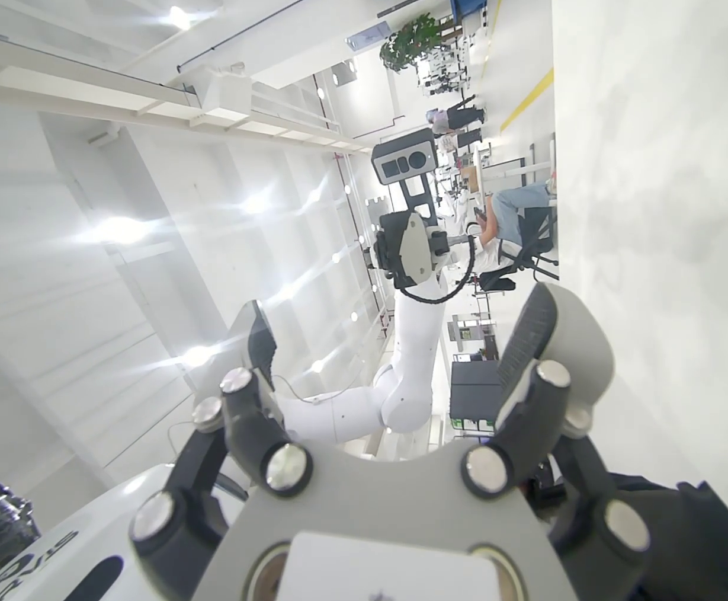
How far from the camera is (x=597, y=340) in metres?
0.070

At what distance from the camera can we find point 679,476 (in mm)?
183

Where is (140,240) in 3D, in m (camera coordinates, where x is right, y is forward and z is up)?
(-3.196, 4.132, 0.894)

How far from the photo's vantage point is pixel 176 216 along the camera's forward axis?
4.391 meters

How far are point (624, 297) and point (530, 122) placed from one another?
338.7cm

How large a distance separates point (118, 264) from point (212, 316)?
53.68 inches

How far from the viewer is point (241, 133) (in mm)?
5315

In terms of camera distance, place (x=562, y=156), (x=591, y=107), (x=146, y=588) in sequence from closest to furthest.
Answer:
(x=591, y=107), (x=146, y=588), (x=562, y=156)

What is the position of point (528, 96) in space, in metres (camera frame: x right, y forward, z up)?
(1.749, 2.462, 2.163)

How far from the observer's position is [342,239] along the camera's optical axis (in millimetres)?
7086

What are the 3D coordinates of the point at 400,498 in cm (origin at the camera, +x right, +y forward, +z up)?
(0.8, 5.8, -4.1)

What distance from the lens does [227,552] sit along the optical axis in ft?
0.185

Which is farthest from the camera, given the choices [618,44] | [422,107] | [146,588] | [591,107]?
[422,107]

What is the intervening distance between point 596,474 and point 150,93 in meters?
5.907

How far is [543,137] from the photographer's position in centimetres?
224.3

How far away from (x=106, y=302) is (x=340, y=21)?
5389 mm

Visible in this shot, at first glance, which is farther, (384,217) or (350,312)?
(350,312)

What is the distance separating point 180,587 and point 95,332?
5.096 meters

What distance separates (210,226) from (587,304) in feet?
17.825

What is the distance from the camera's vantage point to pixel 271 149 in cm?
569.1

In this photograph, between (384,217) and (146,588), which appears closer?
(384,217)

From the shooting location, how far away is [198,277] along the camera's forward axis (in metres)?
4.625

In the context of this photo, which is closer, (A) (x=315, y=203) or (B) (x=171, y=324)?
(B) (x=171, y=324)
